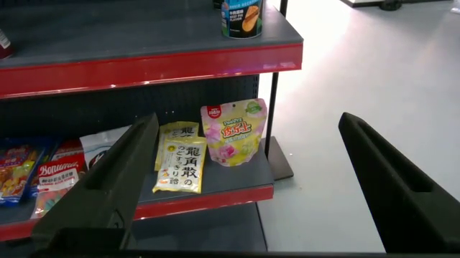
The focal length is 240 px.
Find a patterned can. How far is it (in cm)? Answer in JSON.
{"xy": [241, 11], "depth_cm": 33.9}
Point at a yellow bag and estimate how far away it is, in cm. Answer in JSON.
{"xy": [180, 129], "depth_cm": 80.9}
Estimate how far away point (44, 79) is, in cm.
33.1
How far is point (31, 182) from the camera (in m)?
0.673
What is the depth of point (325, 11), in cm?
270.2
